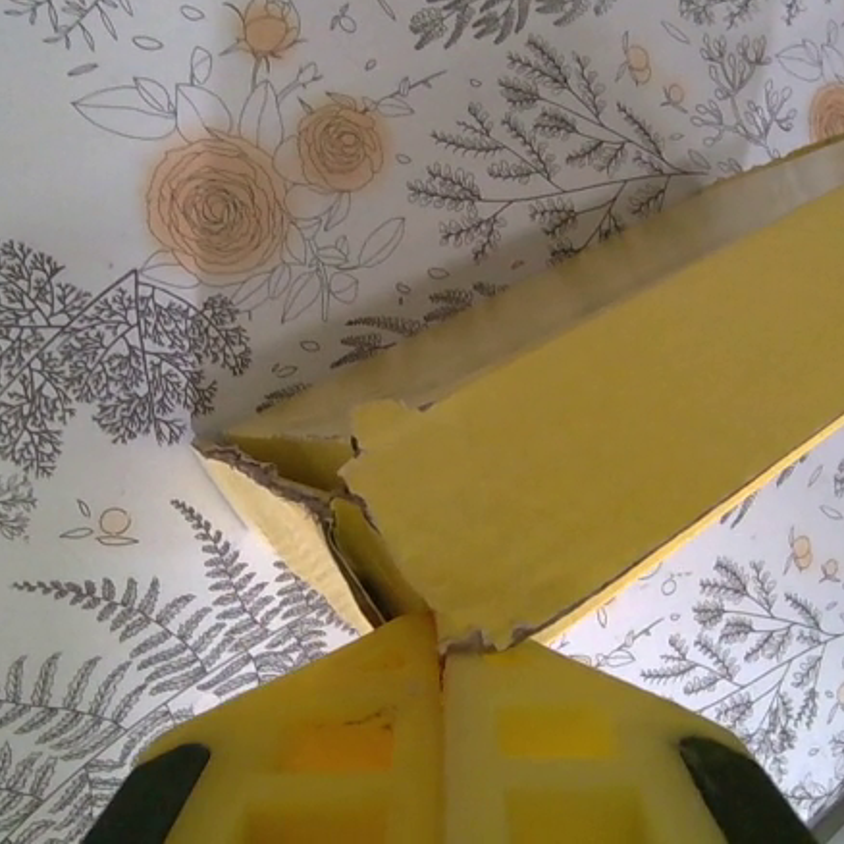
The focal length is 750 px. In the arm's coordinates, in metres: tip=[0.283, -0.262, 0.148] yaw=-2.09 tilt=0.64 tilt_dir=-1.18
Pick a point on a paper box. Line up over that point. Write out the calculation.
Paper box: at (675, 401)
Where the gripper would land: (249, 524)
Gap right in the image ≈ 0.031 m
Gap up in the image ≈ 0.031 m
Image right, in the arm's axes = (cos(yaw), sin(yaw)) = (cos(-2.09), sin(-2.09)) = (-0.496, -0.868)
Image up, in the arm's axes = (-sin(yaw), cos(yaw)) = (0.868, -0.496)
Move = gap right × image right + gap up × image up = 0.031 × (-0.496, -0.868) + 0.031 × (0.868, -0.496) = (0.012, -0.042) m
Target = tip + move = (0.283, -0.262) + (0.012, -0.042) = (0.295, -0.304) m
Distance to move = √(0.012² + (-0.042)²) = 0.044 m
Already lined up (within 0.02 m)? 0.044 ≥ 0.02, so no
